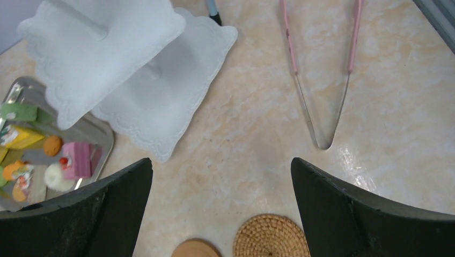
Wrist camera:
Along where the gripper points, the separation between its tips and the grey tray seen at (x=90, y=131) is 8.2 inches.
To bring the tool in line with the grey tray seen at (x=90, y=131), nudge it left.
